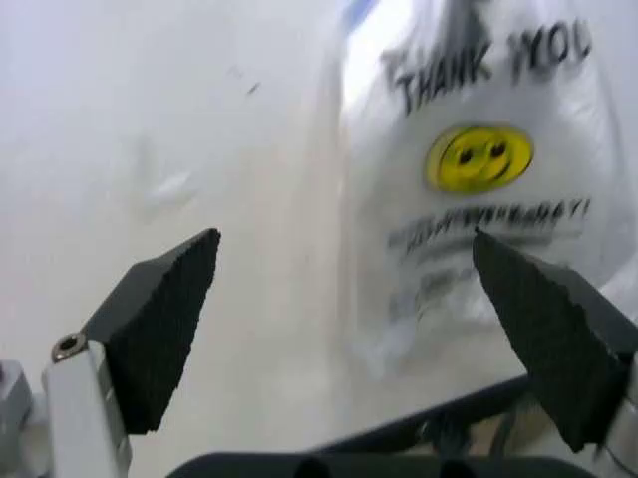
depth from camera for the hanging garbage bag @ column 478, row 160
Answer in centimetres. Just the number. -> 39.5
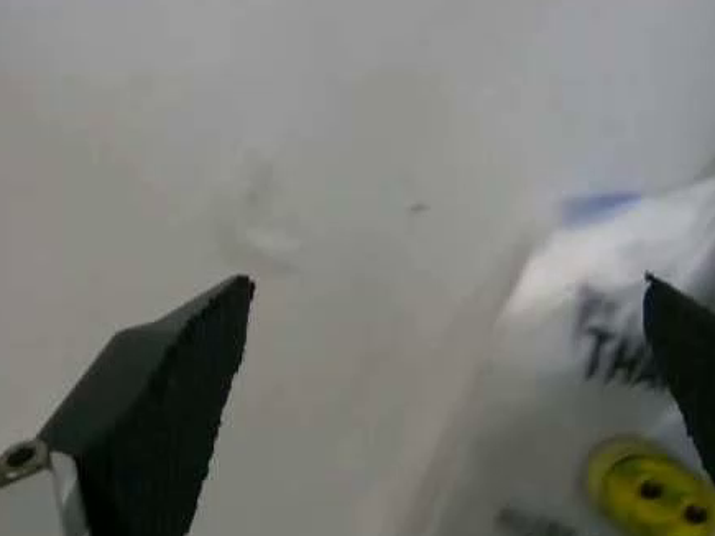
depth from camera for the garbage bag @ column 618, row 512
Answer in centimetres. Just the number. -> 42.1
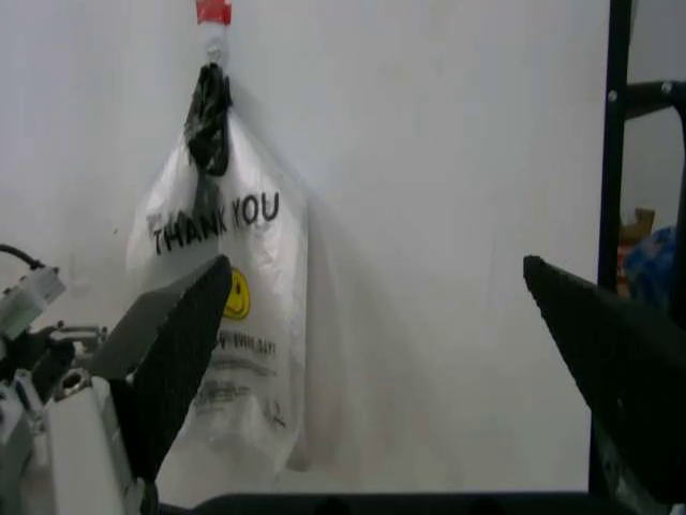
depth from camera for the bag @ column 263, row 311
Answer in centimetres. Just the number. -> 45.8
